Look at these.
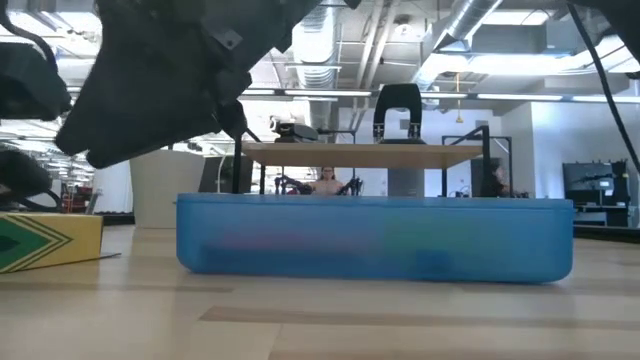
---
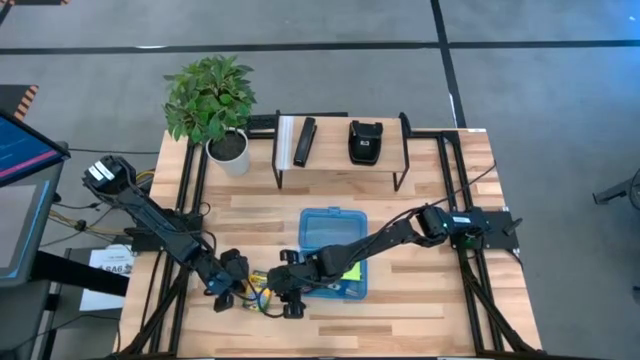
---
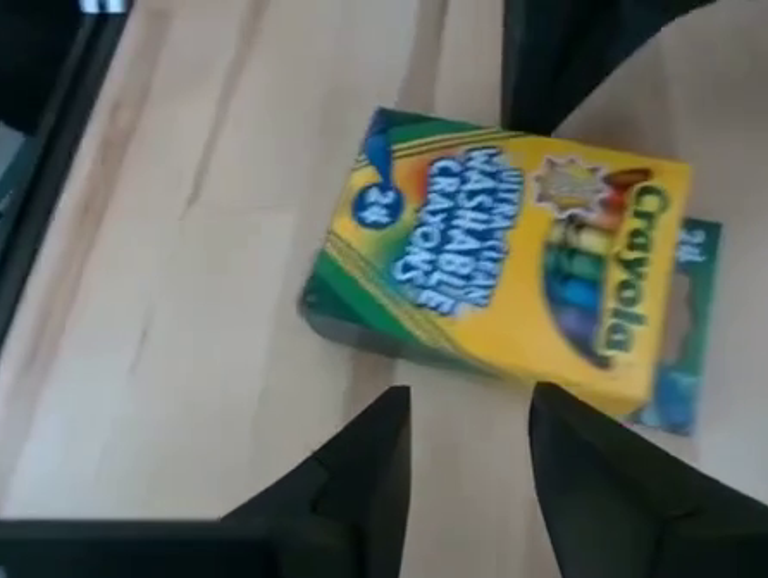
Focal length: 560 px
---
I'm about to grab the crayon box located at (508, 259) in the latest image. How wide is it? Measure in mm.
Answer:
94
